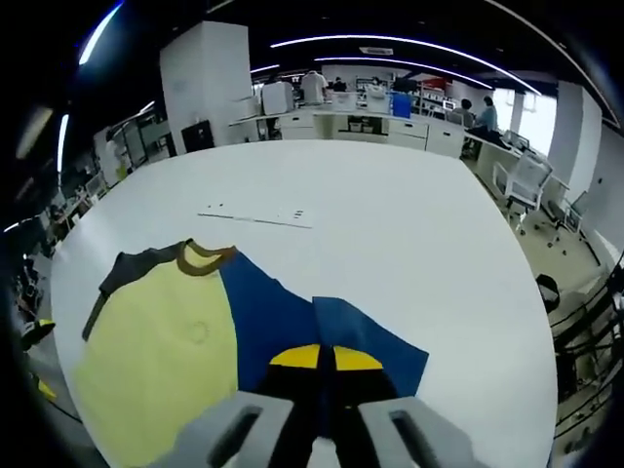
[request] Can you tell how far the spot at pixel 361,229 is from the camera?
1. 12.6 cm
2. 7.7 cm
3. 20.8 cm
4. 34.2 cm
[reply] 4. 34.2 cm
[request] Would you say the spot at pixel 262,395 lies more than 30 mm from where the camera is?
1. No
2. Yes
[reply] 2. Yes
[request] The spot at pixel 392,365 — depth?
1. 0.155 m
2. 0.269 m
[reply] 1. 0.155 m
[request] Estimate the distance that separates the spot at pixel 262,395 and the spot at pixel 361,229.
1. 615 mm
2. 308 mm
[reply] 2. 308 mm
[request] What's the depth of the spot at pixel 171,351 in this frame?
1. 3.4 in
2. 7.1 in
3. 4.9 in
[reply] 2. 7.1 in
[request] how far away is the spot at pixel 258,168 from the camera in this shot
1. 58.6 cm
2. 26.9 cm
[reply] 1. 58.6 cm
